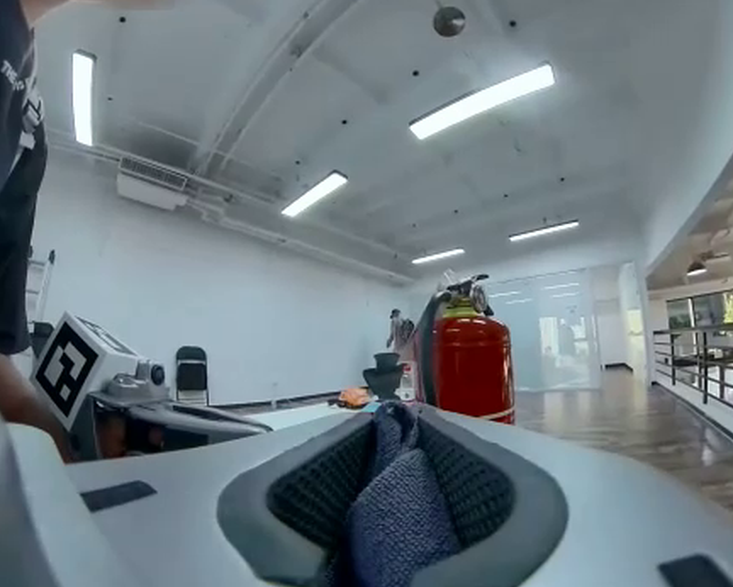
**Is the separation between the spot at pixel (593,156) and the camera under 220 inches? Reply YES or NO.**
YES

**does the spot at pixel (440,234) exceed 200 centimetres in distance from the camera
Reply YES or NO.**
YES

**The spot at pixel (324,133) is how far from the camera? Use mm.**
about 3068 millimetres

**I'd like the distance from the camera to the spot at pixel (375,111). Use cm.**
about 269.6 centimetres

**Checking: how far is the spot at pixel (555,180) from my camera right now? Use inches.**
about 143.9 inches

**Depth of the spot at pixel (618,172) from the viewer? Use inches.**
about 114.6 inches

